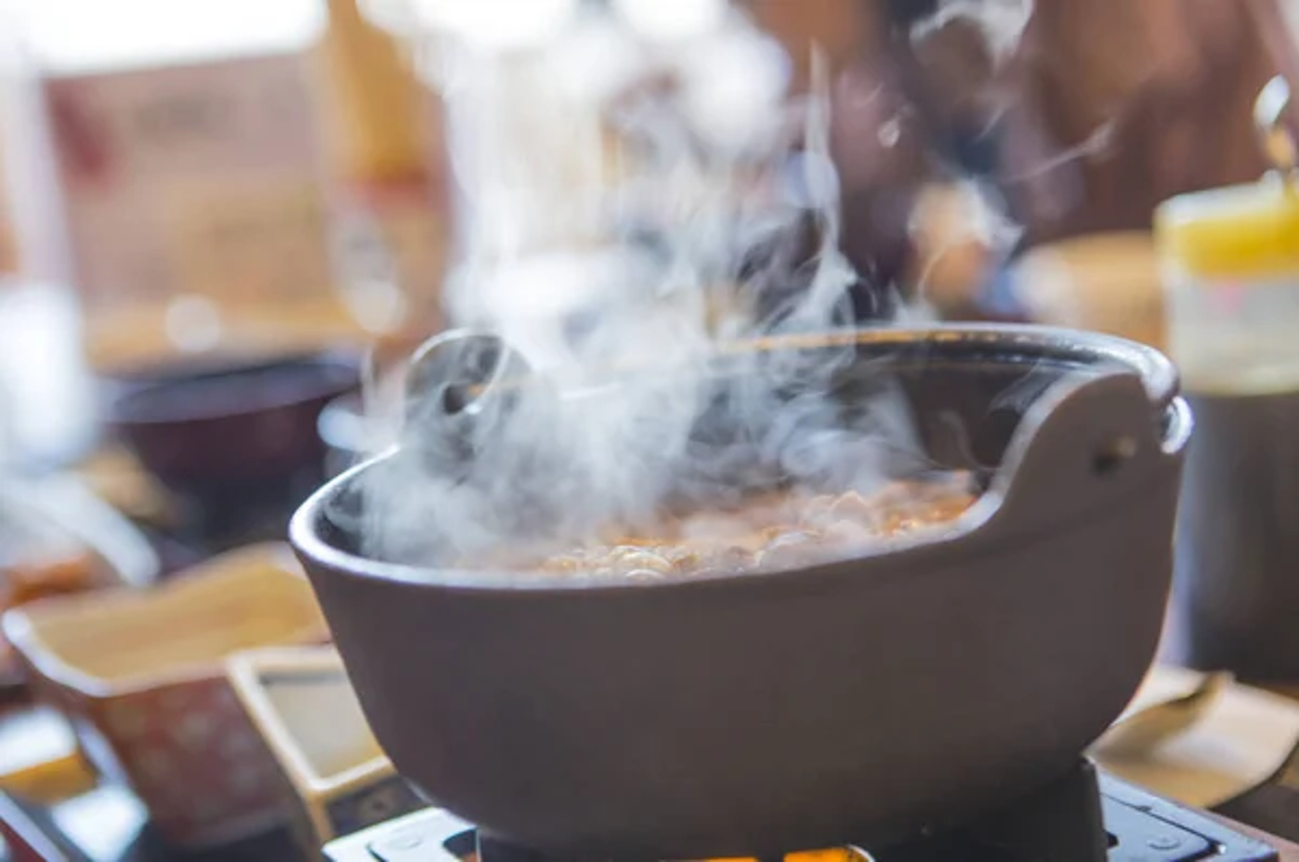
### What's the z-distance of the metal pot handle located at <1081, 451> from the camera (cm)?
57.3 cm

